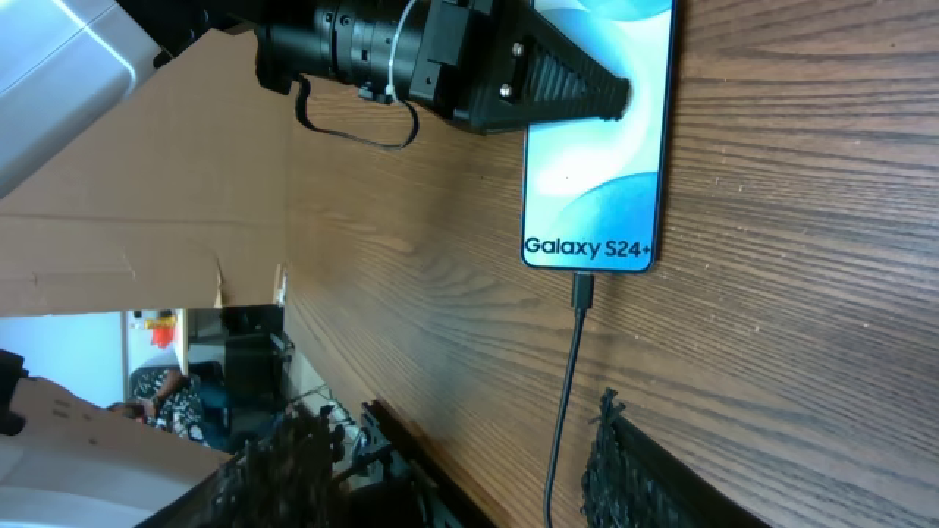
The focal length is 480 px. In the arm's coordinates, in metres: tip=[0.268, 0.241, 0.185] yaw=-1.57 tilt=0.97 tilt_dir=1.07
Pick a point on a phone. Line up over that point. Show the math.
Phone: at (594, 159)
Where the gripper would land: (807, 334)
Error right in the picture ≈ -0.094 m
Error up in the picture ≈ 0.089 m
Picture right, in the arm's axes = (cos(yaw), sin(yaw)) = (cos(-1.57), sin(-1.57)) = (0.001, -1.000)
Picture up, in the arm's axes = (-sin(yaw), cos(yaw)) = (1.000, 0.001)
Move = error right * picture right + error up * picture up = -0.094 * (0.001, -1.000) + 0.089 * (1.000, 0.001) = (0.089, 0.094) m
New position = tip + move = (0.268, 0.241) + (0.089, 0.094) = (0.357, 0.335) m
Distance to move = sqrt(0.089^2 + 0.094^2) = 0.129 m
Lined up already (within 0.02 m)? 0.129 >= 0.02, so no
